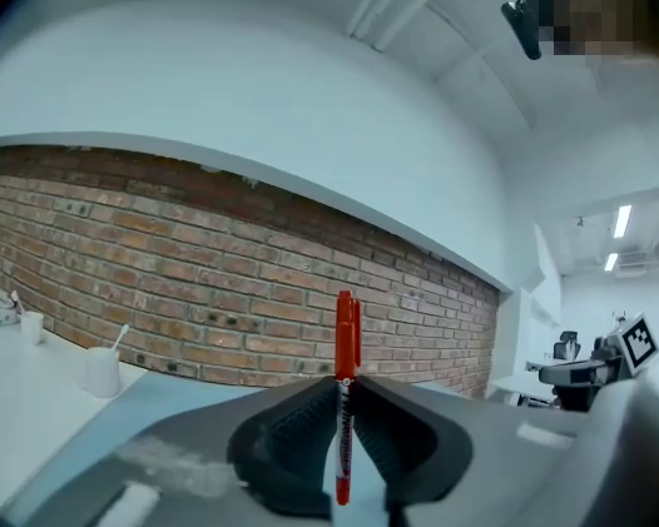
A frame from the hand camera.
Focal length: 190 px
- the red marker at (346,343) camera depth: 10 centimeters
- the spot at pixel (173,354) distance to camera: 42 centimeters
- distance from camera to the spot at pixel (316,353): 59 centimeters
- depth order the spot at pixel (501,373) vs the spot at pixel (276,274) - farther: the spot at pixel (501,373)
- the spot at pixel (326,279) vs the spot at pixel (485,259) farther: the spot at pixel (485,259)
